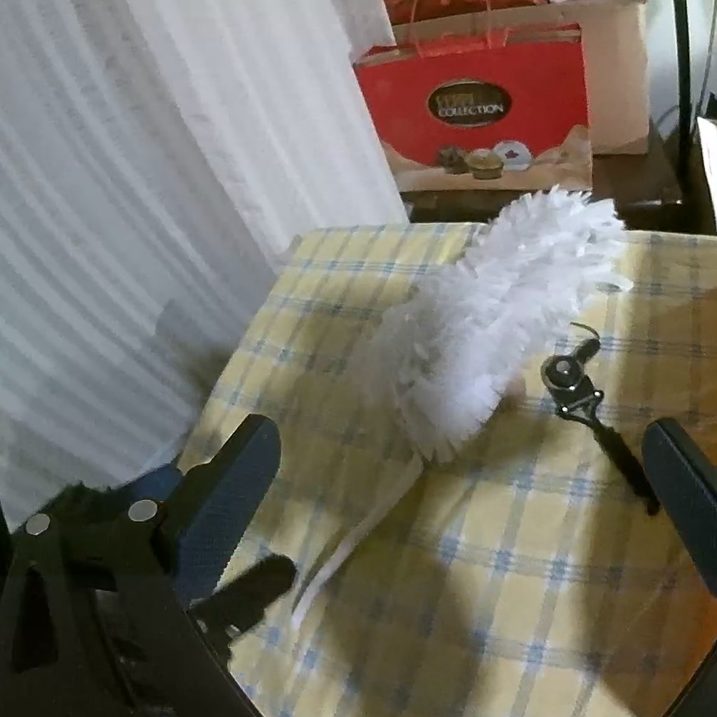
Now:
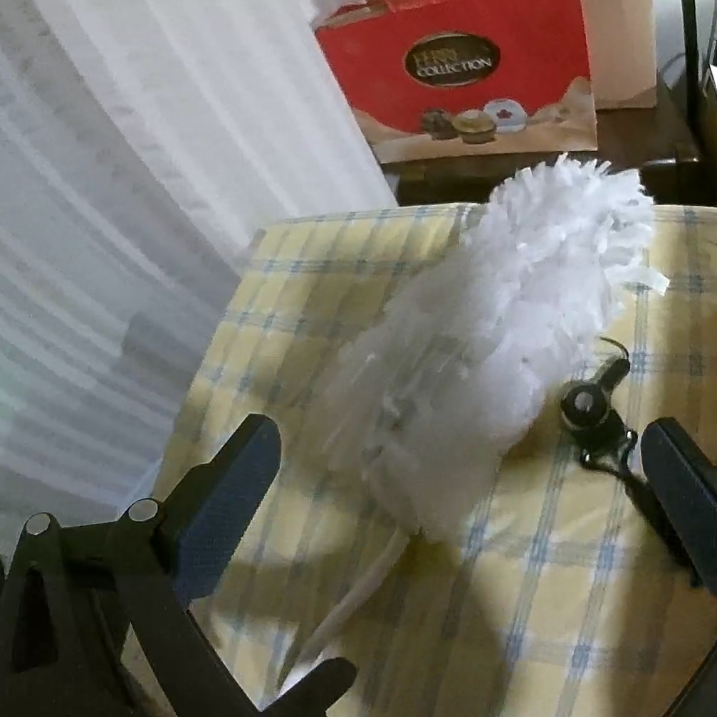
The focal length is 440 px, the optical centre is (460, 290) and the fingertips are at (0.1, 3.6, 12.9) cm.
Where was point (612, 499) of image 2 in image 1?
[583, 442]
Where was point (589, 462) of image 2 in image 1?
[565, 413]
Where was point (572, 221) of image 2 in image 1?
[558, 233]
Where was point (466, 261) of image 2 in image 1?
[477, 258]
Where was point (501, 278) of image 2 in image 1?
[505, 268]
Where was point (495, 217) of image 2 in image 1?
[502, 227]
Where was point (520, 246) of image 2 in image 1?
[520, 247]
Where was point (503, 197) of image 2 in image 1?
[509, 213]
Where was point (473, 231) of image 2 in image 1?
[485, 236]
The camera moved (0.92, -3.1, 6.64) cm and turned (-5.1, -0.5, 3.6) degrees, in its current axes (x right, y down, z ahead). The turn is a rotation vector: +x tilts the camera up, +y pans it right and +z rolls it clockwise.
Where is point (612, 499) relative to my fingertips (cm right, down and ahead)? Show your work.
Same point in image 1: (583, 442)
Lens distortion: too large to triangulate
Estimated depth: about 16.6 cm
Right of the camera: about 6.5 cm
Down from the camera: about 9.0 cm
Offset = (right, down, depth) - fingertips = (6.5, 9.0, 16.6) - (0.1, 3.6, 12.9) = (6.4, 5.4, 3.7) cm
If I closed now, would that point be between the fingertips? no
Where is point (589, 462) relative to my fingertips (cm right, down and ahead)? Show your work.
Same point in image 1: (565, 413)
Lens distortion: too large to triangulate
Estimated depth: about 17.8 cm
Right of the camera: about 5.7 cm
Down from the camera: about 7.6 cm
Offset = (right, down, depth) - fingertips = (5.7, 7.6, 17.8) - (0.1, 3.6, 12.9) = (5.6, 4.0, 4.9) cm
If I closed now, would that point be between the fingertips? no
